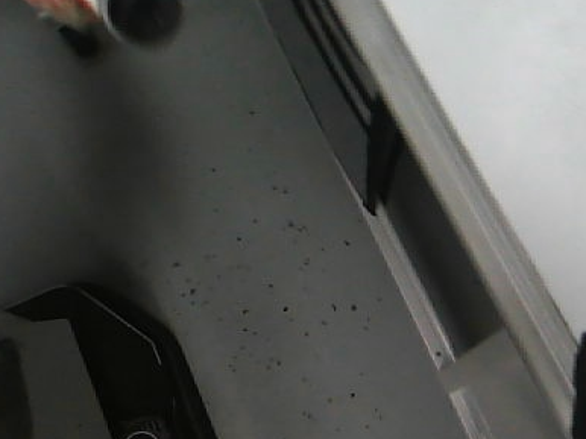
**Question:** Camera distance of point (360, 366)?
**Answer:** Approximately 1036 millimetres.

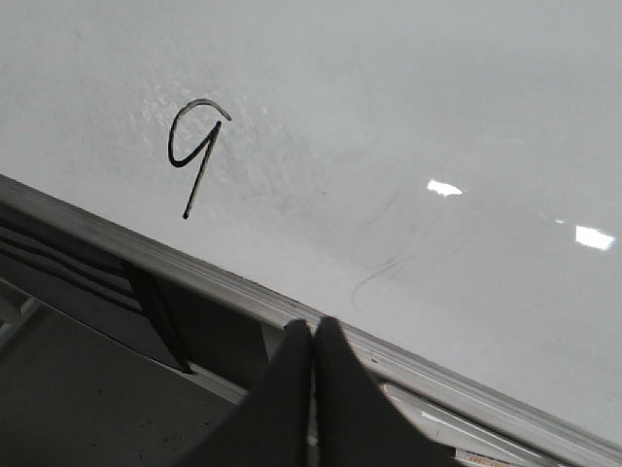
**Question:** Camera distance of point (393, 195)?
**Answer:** Approximately 259 millimetres.

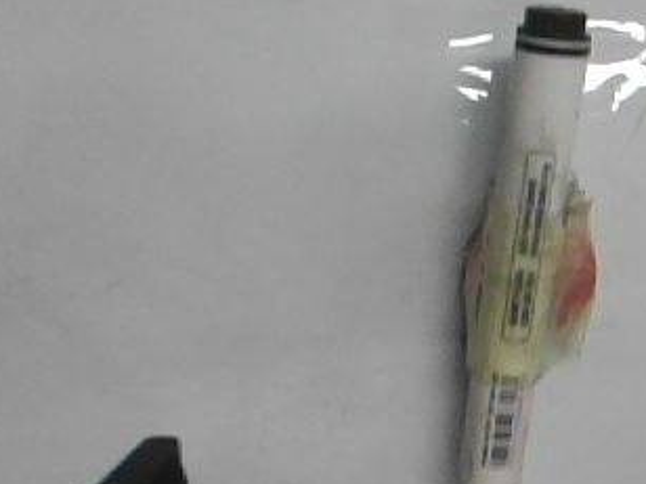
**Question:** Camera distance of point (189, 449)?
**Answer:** Approximately 257 millimetres.

